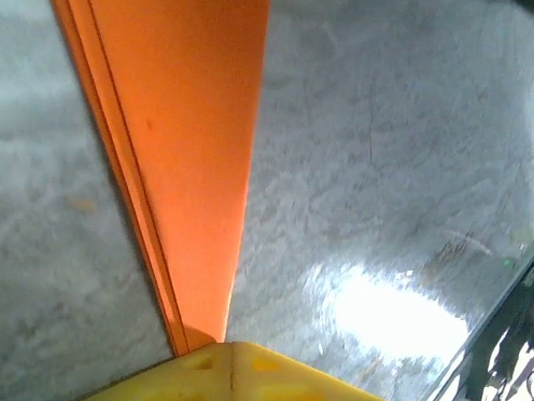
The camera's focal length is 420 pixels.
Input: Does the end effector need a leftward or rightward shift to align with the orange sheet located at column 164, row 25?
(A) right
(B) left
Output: (B)
